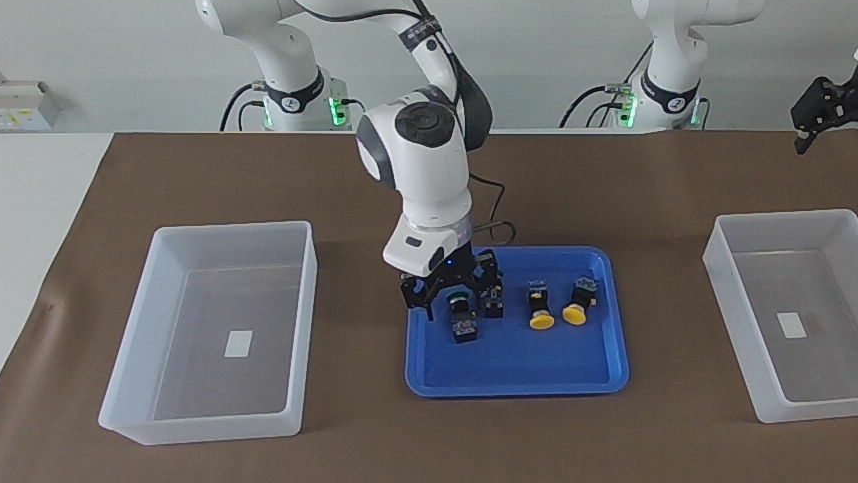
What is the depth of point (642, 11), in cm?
115.2
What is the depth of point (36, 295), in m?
0.995
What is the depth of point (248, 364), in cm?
93.8
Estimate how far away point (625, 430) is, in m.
0.892
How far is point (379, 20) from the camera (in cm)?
78.3
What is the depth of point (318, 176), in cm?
117.1
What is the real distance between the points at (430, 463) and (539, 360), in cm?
22.5
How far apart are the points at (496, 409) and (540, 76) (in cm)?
130.0
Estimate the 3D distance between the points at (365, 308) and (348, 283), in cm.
5.7
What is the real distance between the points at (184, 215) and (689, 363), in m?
0.905
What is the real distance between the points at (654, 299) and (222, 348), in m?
0.696
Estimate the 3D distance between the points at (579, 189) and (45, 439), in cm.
93.2
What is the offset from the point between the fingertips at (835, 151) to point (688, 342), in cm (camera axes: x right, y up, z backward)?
-10.9, -26.8, -22.2
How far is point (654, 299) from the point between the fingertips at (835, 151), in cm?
36.8
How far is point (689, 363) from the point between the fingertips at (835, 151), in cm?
37.7
